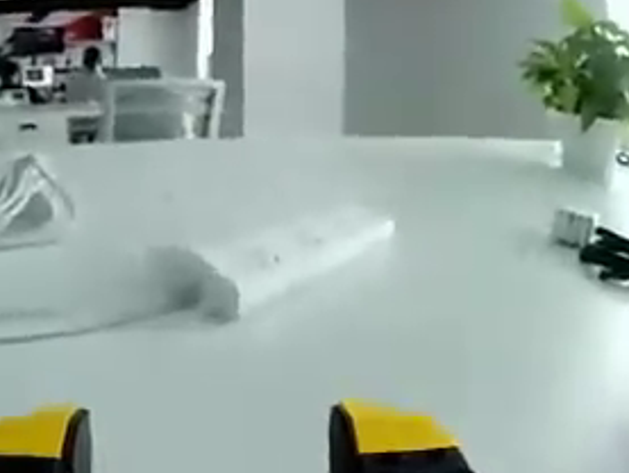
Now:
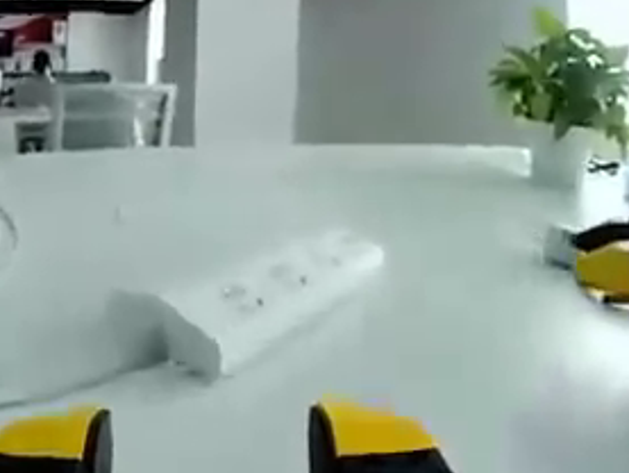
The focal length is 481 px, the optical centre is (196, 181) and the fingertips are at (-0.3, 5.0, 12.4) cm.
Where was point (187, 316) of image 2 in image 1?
[217, 269]
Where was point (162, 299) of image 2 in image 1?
[196, 252]
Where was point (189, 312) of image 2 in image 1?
[219, 267]
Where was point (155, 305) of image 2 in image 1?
[190, 258]
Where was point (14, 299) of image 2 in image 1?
[71, 259]
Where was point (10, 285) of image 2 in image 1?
[68, 249]
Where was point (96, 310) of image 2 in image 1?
[140, 267]
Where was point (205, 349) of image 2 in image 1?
[228, 295]
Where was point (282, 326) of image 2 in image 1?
[297, 279]
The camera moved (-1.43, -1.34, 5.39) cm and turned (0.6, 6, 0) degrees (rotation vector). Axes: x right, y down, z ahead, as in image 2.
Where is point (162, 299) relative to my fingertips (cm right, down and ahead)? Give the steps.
Match in image 1: (196, 252)
Lens distortion: small
Corrected for the turn = (196, 252) rotated by (-0.6, -6, 0) degrees = (145, 258)
Parallax in y = 258 - 299 = -41 px
Pixels from centre = 258 - 181 = 77 px
Depth = (focal length * move down - pixels from centre * move ahead) / parallax = (481 * (-1.34) - 77 * 5.39) / (-41) = (-644.54 - 415.03) / (-41) = -1059.57 / (-41) = 25.8 cm
Right of the camera ~ -1.9 cm
Down from the camera ~ 6.5 cm
From the fingertips = (right, down, depth) - fingertips = (-1.9, 6.5, 25.8) - (-0.3, 5.0, 12.4) = (-1.6, 1.5, 13.4) cm
Is that point where the fingertips would close? no
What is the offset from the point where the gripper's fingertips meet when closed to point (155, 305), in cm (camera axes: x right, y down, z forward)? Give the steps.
Match in image 1: (190, 258)
Lens distortion: too large to triangulate
Depth by eye ~ 25.3 cm
Right of the camera ~ -2.2 cm
Down from the camera ~ 6.7 cm
From the fingertips = (right, down, depth) - fingertips = (-2.2, 6.7, 25.3) - (-0.3, 5.0, 12.4) = (-1.9, 1.7, 12.9) cm
Is that point where the fingertips would close? no
